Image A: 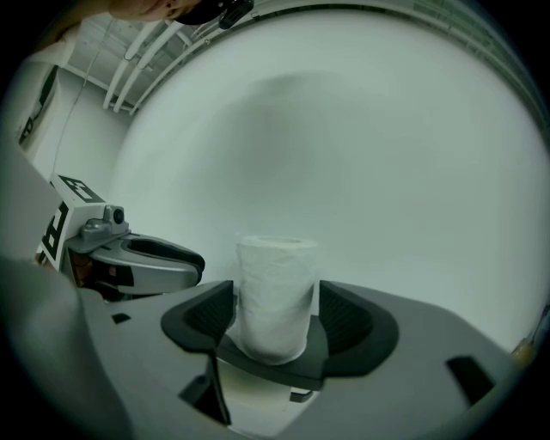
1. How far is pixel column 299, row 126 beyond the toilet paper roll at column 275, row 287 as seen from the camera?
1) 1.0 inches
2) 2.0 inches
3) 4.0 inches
3)
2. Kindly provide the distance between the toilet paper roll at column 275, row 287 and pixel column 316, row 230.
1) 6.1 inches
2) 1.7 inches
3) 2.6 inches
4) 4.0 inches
4)
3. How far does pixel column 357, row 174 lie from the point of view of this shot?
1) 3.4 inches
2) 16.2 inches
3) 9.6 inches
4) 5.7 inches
4)
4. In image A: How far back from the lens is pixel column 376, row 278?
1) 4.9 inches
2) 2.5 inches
1)
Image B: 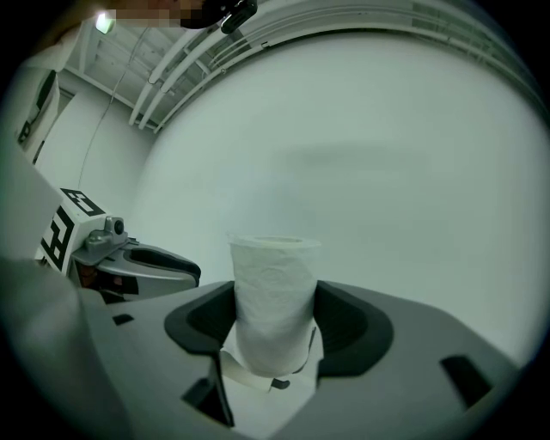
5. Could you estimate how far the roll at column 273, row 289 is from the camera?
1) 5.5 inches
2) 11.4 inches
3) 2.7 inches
3)
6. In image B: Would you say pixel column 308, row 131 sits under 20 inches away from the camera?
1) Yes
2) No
1)
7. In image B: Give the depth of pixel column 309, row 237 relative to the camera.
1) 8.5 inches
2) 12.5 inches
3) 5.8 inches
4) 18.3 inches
1)
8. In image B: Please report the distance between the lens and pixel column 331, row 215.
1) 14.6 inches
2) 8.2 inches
2)
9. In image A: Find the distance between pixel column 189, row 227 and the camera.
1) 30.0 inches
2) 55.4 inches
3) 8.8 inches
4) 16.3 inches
3)
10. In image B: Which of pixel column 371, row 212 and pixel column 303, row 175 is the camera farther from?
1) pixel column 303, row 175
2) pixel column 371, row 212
1)
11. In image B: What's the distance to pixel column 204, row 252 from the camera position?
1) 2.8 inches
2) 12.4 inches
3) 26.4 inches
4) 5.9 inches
2)
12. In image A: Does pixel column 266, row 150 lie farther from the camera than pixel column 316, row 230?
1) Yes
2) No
1)
